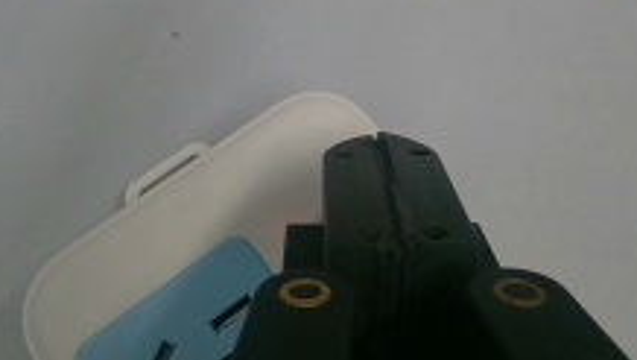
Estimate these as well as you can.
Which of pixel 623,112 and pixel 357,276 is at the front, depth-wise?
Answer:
pixel 357,276
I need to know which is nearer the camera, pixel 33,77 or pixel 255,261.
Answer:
pixel 255,261
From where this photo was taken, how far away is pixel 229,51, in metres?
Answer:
0.149
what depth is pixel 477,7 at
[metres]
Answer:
0.158
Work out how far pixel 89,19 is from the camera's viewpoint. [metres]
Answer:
0.147
